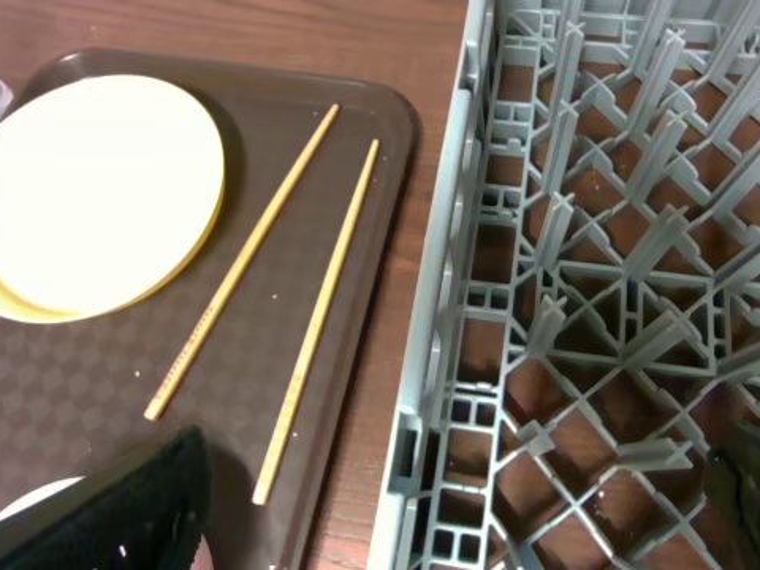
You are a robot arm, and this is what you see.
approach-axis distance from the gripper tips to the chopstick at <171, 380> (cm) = 18.3
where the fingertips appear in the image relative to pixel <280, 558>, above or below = above
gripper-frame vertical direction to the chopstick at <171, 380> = down
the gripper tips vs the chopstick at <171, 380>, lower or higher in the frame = lower
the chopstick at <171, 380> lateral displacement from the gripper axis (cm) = left 17.2
